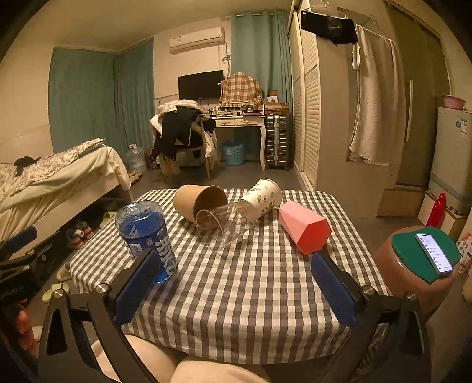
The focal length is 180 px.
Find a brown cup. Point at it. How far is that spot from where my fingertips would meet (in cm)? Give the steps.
Where the fingertips would meet: at (237, 248), depth ≈ 12.9 cm
Brown cup: at (192, 198), depth ≈ 32.1 cm
Forward = object depth - fingertip depth = 32.1 - 12.9 = 19.2 cm
Right of the fingertips ≈ -8.0 cm
Down from the fingertips ≈ -3.5 cm
Total distance = √(forward² + right² + down²) = √(19.2² + (-8.0)² + (-3.5)²) = 21.1 cm
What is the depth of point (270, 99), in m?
2.279
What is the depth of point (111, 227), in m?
0.371
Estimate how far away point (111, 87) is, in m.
2.447
